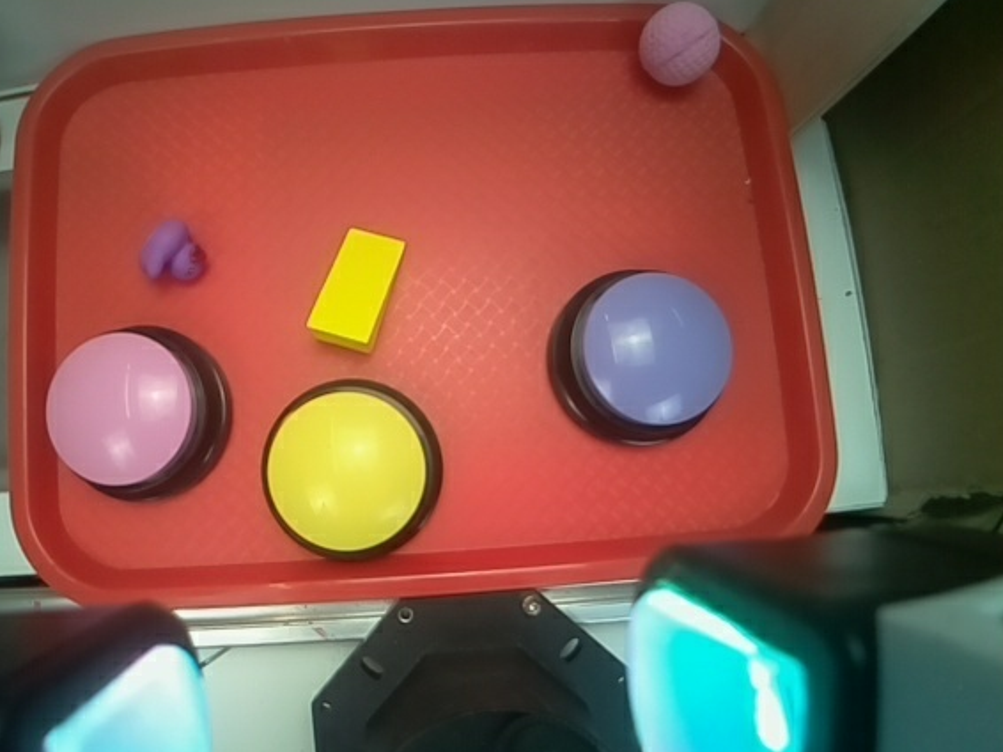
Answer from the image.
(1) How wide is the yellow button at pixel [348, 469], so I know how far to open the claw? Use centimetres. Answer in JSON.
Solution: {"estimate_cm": 8.0}
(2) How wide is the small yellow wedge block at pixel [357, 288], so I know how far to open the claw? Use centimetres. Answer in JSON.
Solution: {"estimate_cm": 3.3}
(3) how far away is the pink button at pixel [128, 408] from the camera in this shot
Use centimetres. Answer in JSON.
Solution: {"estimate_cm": 27.1}
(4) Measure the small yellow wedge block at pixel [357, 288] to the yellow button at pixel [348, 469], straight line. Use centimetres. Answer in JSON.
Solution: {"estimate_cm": 9.2}
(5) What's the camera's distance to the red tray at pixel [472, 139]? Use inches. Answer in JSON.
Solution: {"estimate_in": 12.5}
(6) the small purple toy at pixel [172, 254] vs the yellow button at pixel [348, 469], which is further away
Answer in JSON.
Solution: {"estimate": "small purple toy"}
